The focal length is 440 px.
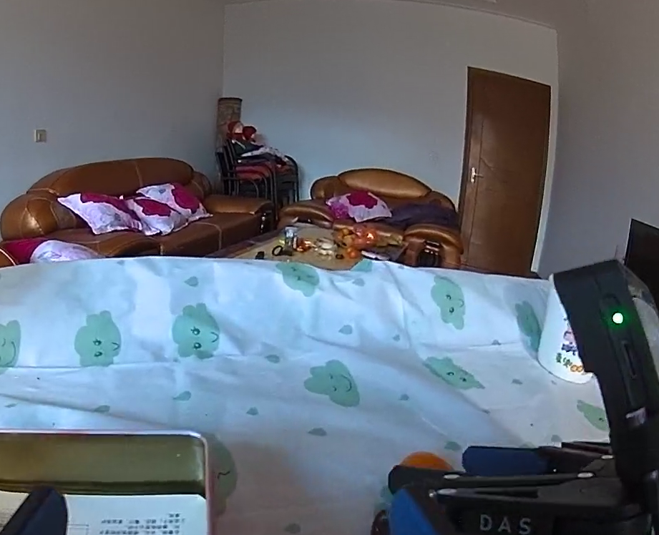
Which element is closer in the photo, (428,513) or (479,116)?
(428,513)

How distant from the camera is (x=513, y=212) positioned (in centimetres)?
422.1

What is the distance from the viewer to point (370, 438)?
287mm

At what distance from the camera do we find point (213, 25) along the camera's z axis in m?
4.20

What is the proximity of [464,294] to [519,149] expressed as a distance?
422.7cm

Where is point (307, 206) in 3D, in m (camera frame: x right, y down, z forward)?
(-0.173, -0.518, 3.694)

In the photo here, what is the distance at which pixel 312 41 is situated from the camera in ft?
14.00

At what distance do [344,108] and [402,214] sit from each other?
1427 millimetres

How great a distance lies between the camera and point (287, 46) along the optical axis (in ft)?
14.19

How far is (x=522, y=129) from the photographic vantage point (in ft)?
13.26

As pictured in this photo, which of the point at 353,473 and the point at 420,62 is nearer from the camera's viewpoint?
the point at 353,473

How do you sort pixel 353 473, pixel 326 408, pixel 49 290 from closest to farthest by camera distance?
pixel 353 473 < pixel 326 408 < pixel 49 290

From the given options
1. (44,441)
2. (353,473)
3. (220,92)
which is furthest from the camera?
(220,92)

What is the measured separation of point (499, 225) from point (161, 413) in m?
4.44

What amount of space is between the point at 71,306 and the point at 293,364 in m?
0.22

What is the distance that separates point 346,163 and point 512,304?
4.10 metres

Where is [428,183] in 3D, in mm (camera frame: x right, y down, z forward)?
(1022, -873, 4330)

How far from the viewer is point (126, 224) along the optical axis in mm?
2305

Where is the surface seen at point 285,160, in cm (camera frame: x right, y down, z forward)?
(-40.5, -108.9, 434.3)

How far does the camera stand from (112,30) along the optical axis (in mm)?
2845

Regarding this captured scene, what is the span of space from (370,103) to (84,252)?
3617 millimetres

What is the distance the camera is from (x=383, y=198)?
4.00 metres
